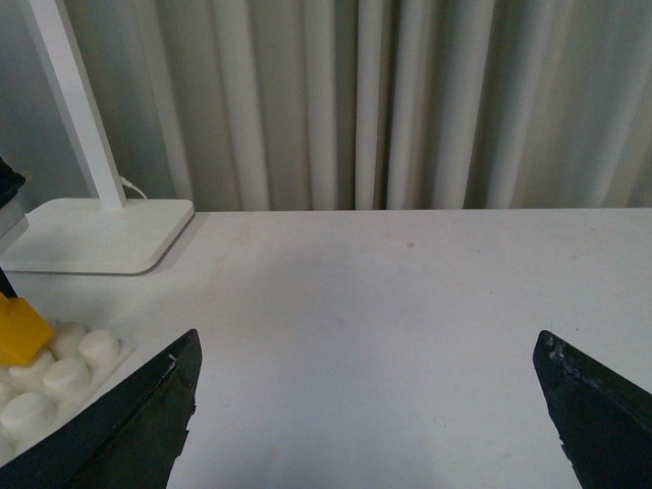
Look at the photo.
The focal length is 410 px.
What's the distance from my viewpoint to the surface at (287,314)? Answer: The surface at (287,314) sits about 39.1 cm away.
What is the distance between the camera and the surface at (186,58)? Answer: Approximately 53.2 cm.
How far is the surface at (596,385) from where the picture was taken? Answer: About 7.7 cm from the camera.
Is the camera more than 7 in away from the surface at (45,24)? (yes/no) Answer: Yes
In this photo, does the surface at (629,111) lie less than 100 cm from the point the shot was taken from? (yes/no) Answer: Yes
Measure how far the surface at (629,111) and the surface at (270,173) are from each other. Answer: Around 48.7 cm.
